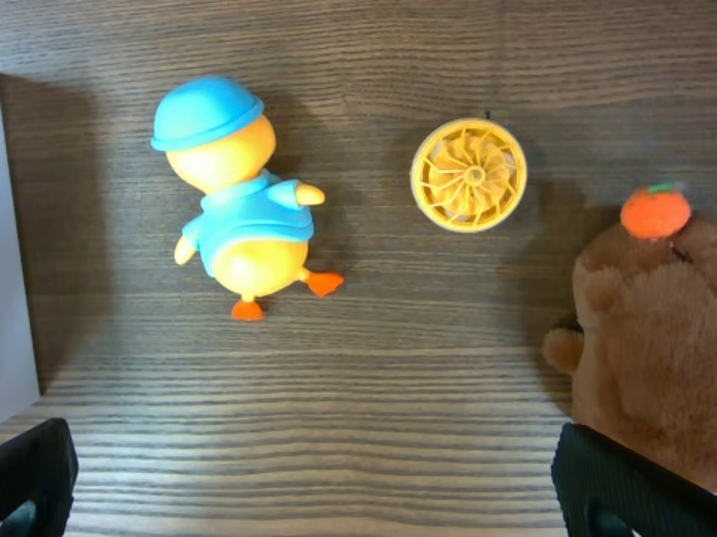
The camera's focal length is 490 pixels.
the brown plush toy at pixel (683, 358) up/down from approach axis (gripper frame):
down by 32mm
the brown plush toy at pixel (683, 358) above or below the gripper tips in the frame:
above
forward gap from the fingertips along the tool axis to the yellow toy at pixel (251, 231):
127mm
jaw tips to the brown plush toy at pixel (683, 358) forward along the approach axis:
75mm
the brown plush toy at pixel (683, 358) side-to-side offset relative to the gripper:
right by 133mm
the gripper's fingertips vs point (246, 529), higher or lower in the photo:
higher
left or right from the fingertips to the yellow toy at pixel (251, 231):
left
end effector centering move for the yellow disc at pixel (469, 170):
right by 67mm / up by 20mm
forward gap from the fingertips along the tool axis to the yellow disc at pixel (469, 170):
144mm
